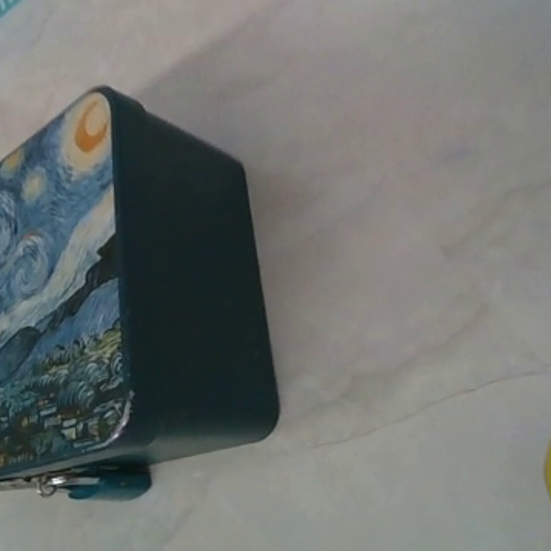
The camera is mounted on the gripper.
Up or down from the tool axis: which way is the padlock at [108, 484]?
down
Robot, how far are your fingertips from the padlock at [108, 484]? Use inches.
6.8 inches
